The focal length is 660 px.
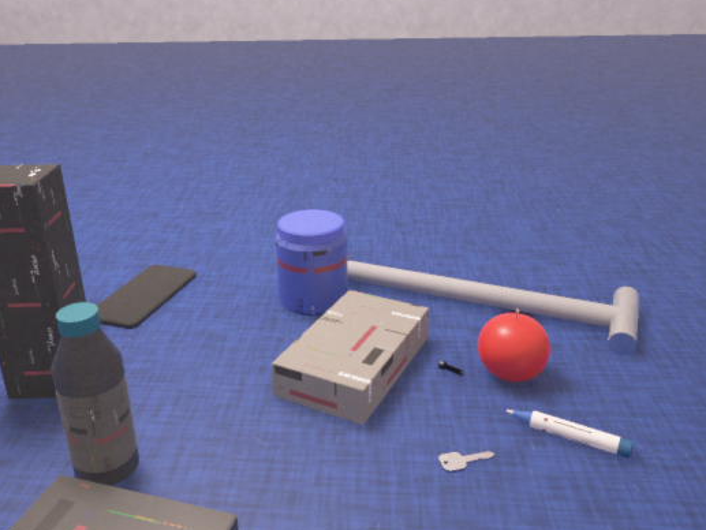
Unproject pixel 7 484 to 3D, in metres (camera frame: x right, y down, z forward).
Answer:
(-0.280, 0.178, 0.534)

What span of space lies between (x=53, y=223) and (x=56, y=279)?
1.99 inches

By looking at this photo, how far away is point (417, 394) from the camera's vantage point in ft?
2.113

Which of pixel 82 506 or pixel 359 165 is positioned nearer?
pixel 82 506

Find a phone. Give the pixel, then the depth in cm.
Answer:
[144, 295], 80.8 cm

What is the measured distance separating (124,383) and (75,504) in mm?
94

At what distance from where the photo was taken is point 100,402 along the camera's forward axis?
50.1 centimetres

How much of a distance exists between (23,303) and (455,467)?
0.405 metres

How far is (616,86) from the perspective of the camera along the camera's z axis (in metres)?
2.022

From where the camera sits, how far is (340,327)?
26.83 inches

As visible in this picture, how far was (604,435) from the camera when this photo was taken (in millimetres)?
570

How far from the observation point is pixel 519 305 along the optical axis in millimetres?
773

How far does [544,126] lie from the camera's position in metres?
1.589

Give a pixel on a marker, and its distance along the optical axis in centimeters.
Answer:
(575,432), 57.7 centimeters

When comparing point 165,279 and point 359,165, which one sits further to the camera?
point 359,165

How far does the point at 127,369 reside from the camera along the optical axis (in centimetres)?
68.0

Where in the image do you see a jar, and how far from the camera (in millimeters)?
(312, 261), 744 millimeters

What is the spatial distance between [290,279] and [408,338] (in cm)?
16.5

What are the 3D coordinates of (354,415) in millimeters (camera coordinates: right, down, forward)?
(1, 135, 602)
